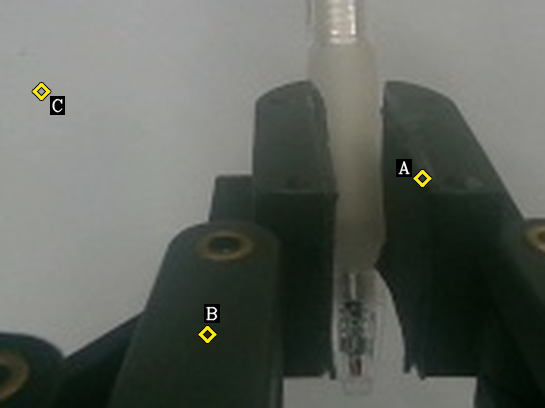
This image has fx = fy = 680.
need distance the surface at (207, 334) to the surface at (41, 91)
5.8 inches

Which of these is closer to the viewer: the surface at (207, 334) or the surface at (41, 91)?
The surface at (207, 334)

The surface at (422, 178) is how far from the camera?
3.2 inches

